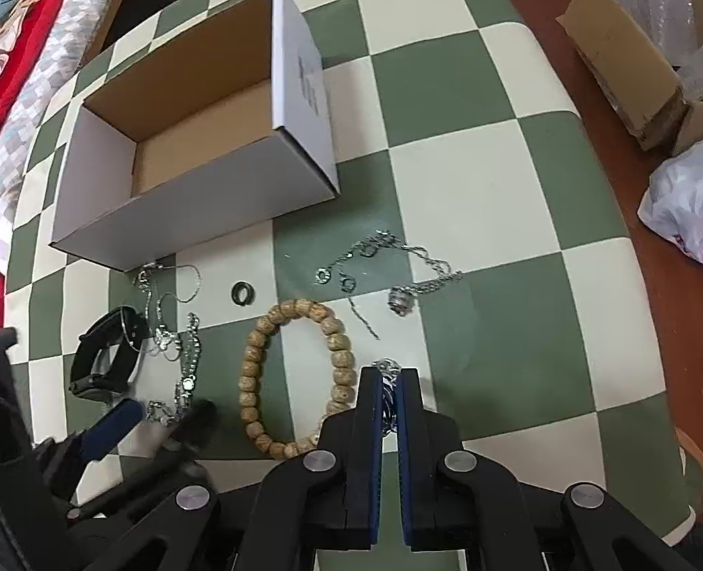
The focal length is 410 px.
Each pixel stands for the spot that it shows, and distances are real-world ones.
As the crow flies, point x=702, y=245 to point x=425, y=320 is 52.9 centimetres.
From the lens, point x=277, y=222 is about 23.4 centimetres away.
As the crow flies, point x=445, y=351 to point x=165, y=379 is 17.4 centimetres.
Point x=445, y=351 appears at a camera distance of 18.8 centimetres.
